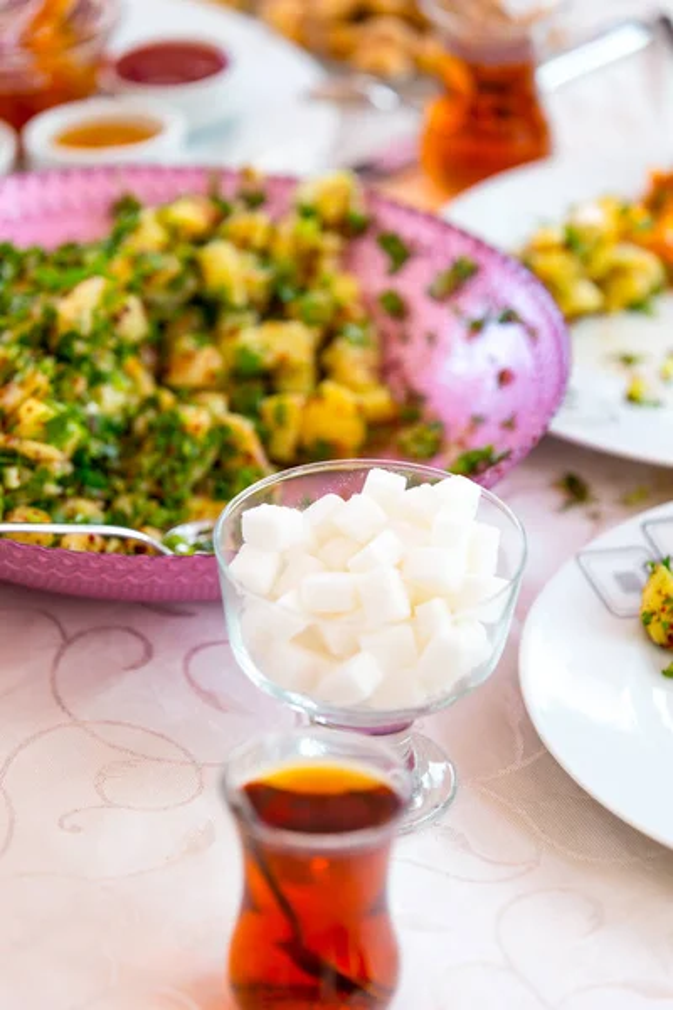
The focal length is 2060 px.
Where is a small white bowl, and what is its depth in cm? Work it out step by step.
Position in the image: (101, 113)
Endpoints: (24, 138), (185, 127)
Apparent size = √((185 - 24)² + (138 - 127)²) = 161 px
Actual size ≈ 8.0 cm
Depth = focal length × actual size / apparent size = 2060 × 8.0 / 161 = 102.4 cm
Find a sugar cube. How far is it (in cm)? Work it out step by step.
Position in the image: (350, 680)
Endpoints: (320, 697), (379, 667)
Apparent size = √((379 - 320)² + (697 - 667)²) = 66 px
Actual size ≈ 1.9 cm
Depth = focal length × actual size / apparent size = 2060 × 1.9 / 66 = 59.3 cm
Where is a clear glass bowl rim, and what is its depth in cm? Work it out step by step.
Position in the image: (357, 467)
Endpoints: (226, 507), (522, 524)
Apparent size = √((522 - 226)² + (524 - 507)²) = 296 px
Actual size ≈ 9.7 cm
Depth = focal length × actual size / apparent size = 2060 × 9.7 / 296 = 67.5 cm
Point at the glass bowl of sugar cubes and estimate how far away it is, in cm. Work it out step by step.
Position in the image: (372, 598)
Endpoints: (278, 473), (453, 793)
Apparent size = √((453 - 278)² + (793 - 473)²) = 365 px
Actual size ≈ 10.9 cm
Depth = focal length × actual size / apparent size = 2060 × 10.9 / 365 = 61.5 cm
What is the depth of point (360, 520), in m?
0.63
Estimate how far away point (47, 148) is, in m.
1.01
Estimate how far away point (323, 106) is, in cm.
111.8
